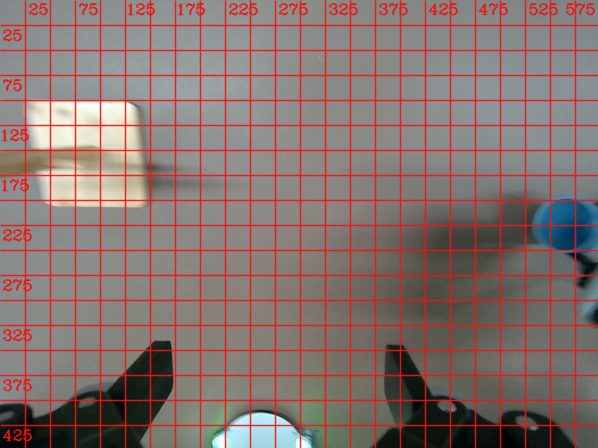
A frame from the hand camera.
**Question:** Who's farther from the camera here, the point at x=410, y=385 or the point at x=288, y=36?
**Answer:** the point at x=288, y=36

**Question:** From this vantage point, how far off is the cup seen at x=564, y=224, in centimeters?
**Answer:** 53.2cm

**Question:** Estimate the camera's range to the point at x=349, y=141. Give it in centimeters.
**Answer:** 55.8cm

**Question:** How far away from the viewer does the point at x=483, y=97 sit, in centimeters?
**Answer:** 54.0cm

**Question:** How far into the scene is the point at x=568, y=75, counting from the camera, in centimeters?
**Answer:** 53.2cm

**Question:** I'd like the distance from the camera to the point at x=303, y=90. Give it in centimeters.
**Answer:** 53.7cm

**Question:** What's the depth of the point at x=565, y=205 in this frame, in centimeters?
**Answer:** 52.5cm

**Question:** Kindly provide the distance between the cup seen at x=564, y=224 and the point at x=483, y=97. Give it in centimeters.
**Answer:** 22.4cm

